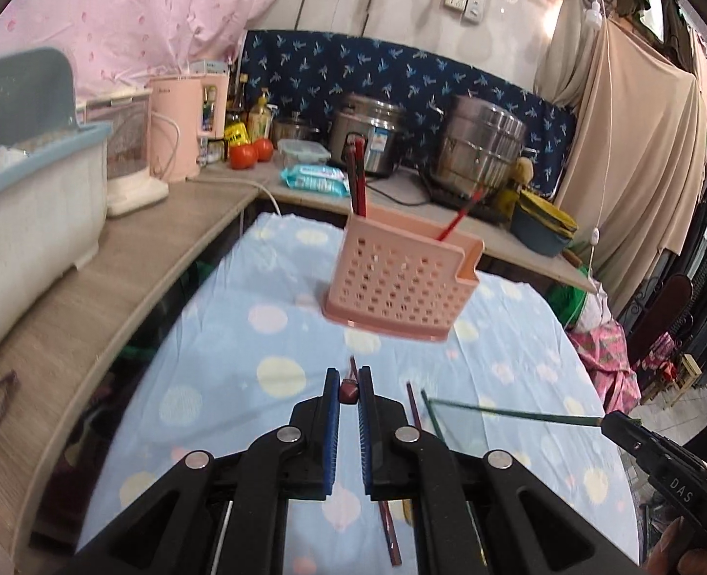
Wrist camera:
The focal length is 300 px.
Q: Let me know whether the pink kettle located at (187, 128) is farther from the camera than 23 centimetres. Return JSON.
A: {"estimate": true}
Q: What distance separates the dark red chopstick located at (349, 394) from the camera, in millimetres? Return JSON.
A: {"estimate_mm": 115}
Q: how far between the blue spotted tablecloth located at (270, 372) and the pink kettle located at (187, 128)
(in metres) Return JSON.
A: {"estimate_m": 0.541}
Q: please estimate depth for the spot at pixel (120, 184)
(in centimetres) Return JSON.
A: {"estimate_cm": 39.4}
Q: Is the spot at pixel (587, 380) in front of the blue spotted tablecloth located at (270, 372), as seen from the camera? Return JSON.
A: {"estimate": false}
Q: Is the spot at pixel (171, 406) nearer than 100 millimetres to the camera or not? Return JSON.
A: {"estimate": false}
